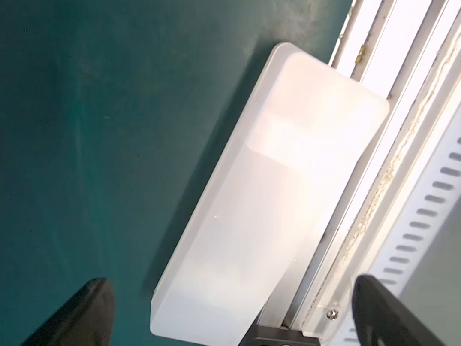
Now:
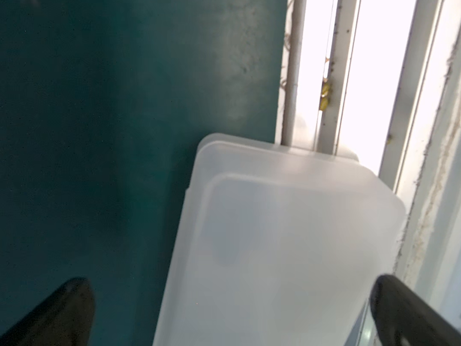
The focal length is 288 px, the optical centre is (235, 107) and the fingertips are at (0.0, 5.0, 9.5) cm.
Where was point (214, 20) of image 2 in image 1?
out of view
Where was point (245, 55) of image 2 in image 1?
[326, 11]
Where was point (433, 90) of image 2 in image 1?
[424, 69]
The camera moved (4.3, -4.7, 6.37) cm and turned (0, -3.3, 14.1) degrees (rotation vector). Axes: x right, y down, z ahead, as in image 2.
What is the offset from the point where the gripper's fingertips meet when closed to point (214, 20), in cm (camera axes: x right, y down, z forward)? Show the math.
Same point in image 1: out of view, so can't triangulate
Depth ~ 9.1 cm
Right of the camera = (x - centre x) * depth / focal length = (214 - 235) * 9.1 / 288 = -0.7 cm
Down from the camera = (y - centre y) * depth / focal length = (20 - 107) * 9.1 / 288 = -2.7 cm
Offset = (right, down, depth) - fingertips = (-0.7, -2.7, 9.1) - (0.0, 5.0, 9.5) = (-0.7, -7.7, -0.4) cm
If I closed now, would that point be between the fingertips? no
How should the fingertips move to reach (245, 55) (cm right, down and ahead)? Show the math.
Same point in image 1: (326, 11)
Lens distortion: small
With the camera's turn undone = (326, 11) rotated by (0, 3.3, -14.1) degrees = (318, -12)
Parallax in x = 318 - 245 = 73 px
Pixels from centre = 318 - 235 = 83 px
Depth = (focal length * move right - pixels from centre * move ahead) / parallax = (288 * 4.3 - 83 * 6.37) / 73 = (1238.4 - 528.71) / 73 = 709.69 / 73 = 9.7 cm
Right of the camera = (x - centre x) * depth / focal length = (245 - 235) * 9.7 / 288 = 0.3 cm
Down from the camera = (y - centre y) * depth / focal length = (55 - 107) * 9.7 / 288 = -1.8 cm
Offset = (right, down, depth) - fingertips = (0.3, -1.8, 9.7) - (0.0, 5.0, 9.5) = (0.3, -6.8, 0.2) cm
If I closed now, would that point be between the fingertips? no
